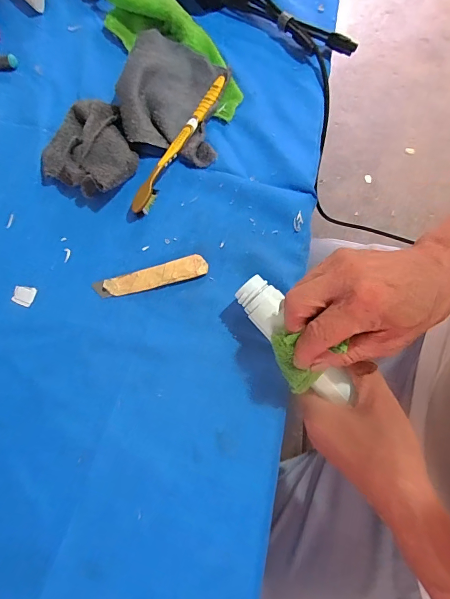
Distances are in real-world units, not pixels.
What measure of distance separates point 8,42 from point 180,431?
19.30 inches

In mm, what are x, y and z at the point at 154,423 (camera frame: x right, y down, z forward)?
(-62, 109, 319)

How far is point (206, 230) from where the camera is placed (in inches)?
14.57

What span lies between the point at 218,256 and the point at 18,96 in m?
0.311

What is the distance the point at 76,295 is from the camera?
1.151ft

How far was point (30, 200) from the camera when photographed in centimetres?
38.3

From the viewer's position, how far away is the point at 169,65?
409mm

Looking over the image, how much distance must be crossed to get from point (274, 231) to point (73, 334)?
0.710 feet

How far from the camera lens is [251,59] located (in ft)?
1.429

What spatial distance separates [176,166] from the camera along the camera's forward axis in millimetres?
389

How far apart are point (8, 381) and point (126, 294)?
0.433 feet

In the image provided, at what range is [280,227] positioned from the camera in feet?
1.212

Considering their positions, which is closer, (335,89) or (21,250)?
(21,250)

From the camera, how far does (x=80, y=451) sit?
313 millimetres

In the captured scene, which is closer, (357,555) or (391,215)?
(357,555)

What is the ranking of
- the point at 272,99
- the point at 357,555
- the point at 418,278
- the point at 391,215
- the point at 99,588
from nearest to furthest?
the point at 418,278
the point at 99,588
the point at 357,555
the point at 272,99
the point at 391,215

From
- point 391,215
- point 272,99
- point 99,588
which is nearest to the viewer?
point 99,588

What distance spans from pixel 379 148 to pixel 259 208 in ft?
3.060

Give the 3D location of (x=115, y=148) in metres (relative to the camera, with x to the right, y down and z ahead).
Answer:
(-0.111, -0.153, 0.372)

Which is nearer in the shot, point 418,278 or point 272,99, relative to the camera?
point 418,278

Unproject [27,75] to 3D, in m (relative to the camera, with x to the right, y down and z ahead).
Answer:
(-0.233, -0.263, 0.430)

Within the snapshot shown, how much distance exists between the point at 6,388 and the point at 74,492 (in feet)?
0.368

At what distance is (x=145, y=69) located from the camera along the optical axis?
1.281 feet
